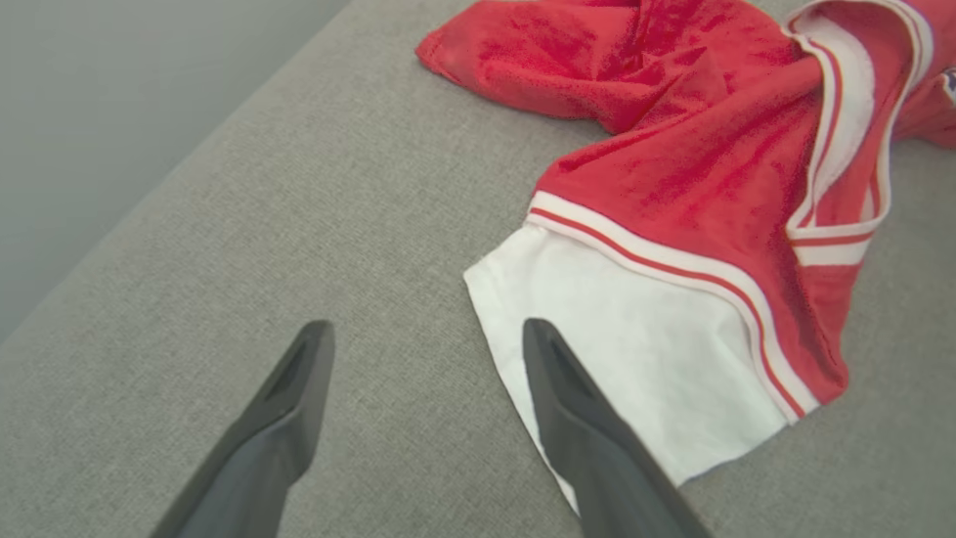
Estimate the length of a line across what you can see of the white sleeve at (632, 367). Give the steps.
Physical size ≈ 11.7 cm
Opposite edges: (562, 235), (691, 478)
Size in pixels = √((691 - 562)² + (478 - 235)²) = 275 px
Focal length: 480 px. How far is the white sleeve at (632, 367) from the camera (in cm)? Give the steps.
Depth = focal length × physical size / size in pixels = 480 × 11.7 / 275 = 20.4 cm
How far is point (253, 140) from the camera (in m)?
0.324
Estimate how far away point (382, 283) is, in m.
0.248
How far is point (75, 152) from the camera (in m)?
0.449
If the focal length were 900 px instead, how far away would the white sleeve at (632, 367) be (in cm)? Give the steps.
Depth = focal length × physical size / size in pixels = 900 × 11.7 / 275 = 38.3 cm
